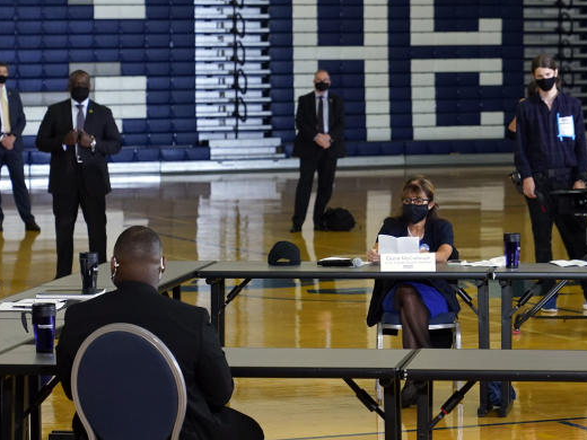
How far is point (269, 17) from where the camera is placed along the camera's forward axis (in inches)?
836

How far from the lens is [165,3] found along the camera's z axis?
20901 millimetres

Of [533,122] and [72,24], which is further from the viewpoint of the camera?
[72,24]

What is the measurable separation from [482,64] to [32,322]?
17.7 meters

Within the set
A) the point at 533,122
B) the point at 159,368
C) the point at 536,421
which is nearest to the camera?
the point at 159,368

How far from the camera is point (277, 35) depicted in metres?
21.2

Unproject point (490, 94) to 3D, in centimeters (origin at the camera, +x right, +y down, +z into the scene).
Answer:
(309, -198, 2195)

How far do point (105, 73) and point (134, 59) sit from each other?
1.58ft

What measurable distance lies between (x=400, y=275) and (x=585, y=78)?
16.6 metres

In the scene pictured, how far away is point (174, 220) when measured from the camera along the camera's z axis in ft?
47.6

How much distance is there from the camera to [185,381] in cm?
395

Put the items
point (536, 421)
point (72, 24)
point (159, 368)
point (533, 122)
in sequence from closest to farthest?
1. point (159, 368)
2. point (536, 421)
3. point (533, 122)
4. point (72, 24)

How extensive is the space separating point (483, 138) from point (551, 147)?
13.4 m

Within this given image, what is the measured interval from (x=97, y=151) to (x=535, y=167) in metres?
3.29

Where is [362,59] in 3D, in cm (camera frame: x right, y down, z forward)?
(107, -247, 2157)

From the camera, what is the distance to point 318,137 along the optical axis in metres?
14.1

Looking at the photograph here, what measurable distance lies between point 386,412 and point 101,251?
6.44 meters

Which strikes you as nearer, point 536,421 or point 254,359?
point 254,359

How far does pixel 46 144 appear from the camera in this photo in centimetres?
1020

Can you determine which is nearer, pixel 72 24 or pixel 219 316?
pixel 219 316

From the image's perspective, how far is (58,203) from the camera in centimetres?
1023

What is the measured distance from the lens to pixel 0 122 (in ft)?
47.7

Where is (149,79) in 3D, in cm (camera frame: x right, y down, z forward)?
(-212, -207, 2093)
